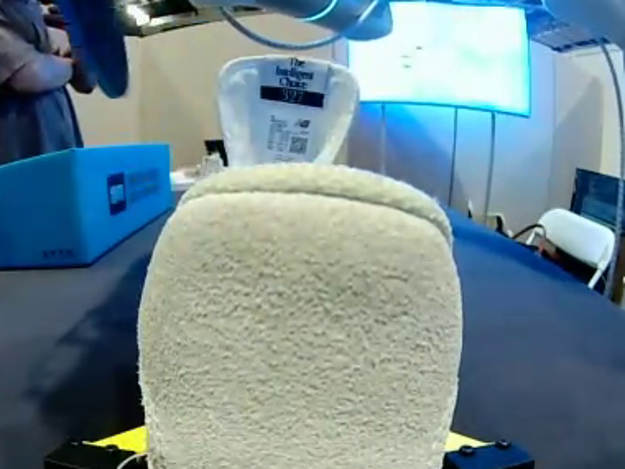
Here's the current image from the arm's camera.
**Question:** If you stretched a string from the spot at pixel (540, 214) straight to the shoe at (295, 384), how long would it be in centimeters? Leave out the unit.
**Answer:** 266.8

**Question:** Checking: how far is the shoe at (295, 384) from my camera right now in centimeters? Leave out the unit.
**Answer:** 4.8

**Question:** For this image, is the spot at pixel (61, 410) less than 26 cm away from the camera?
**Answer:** Yep

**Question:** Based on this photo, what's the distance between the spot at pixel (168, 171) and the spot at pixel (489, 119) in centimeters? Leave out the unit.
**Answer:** 206.9

